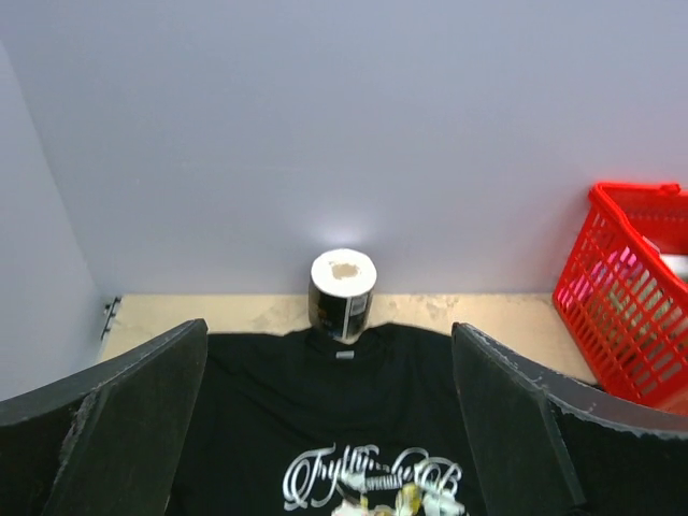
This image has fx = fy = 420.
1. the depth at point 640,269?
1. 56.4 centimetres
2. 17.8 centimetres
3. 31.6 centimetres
1
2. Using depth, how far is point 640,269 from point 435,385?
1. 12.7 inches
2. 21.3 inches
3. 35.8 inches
1
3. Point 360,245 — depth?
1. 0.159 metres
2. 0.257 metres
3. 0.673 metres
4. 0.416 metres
3
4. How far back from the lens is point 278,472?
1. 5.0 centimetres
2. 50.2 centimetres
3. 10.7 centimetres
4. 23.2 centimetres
2
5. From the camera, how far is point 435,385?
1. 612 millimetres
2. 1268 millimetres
1
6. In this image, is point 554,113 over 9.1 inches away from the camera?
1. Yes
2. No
1
